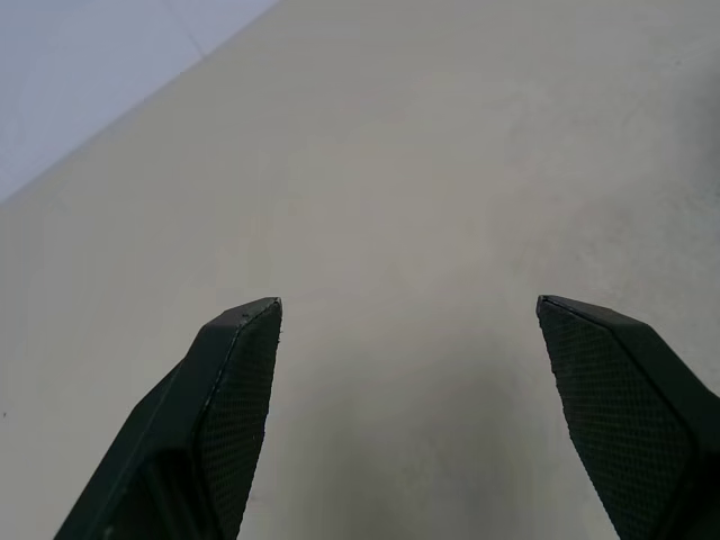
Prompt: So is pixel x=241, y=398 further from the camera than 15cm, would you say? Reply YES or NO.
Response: NO.

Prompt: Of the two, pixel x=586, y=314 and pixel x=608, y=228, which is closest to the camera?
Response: pixel x=586, y=314

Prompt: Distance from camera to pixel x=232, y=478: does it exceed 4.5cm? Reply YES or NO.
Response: YES.

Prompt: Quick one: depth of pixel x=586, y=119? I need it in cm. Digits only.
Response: 22

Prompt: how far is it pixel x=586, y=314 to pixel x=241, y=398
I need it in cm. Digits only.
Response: 6

